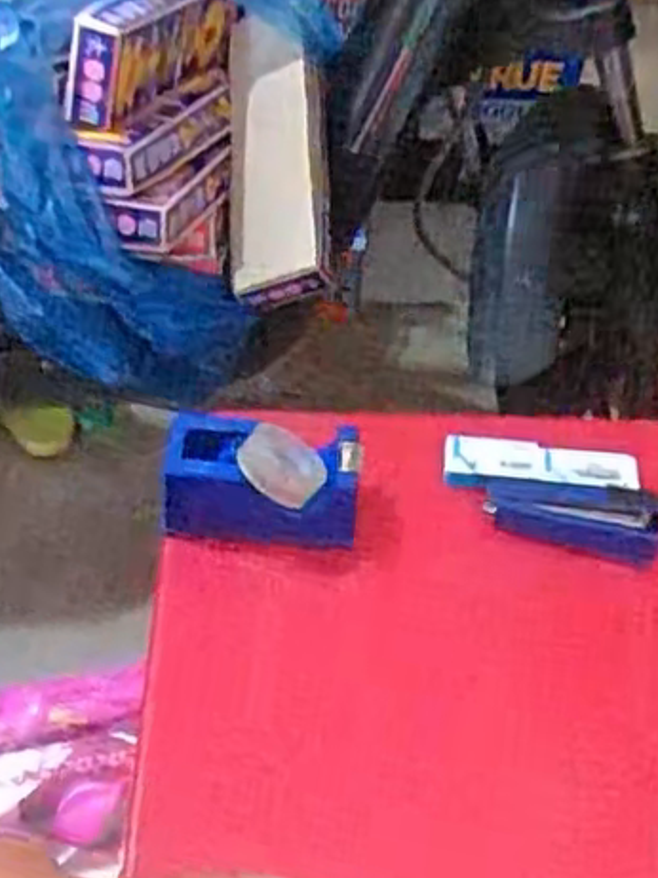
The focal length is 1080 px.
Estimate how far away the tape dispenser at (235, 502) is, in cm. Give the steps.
Edges: (162, 473), (358, 488)
True span ≈ 10.4 cm
Span in pixels = sqrt((358 - 162)^2 + (488 - 473)^2) = 197 px
Depth = focal length * true span / span in pixels = 1080 * 10.4 / 197 = 57.0 cm
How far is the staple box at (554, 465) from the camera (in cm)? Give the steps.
Edges: (442, 459), (638, 464)
True span ≈ 11.0 cm
Span in pixels = sqrt((638 - 442)^2 + (464 - 459)^2) = 196 px
Depth = focal length * true span / span in pixels = 1080 * 11.0 / 196 = 60.6 cm
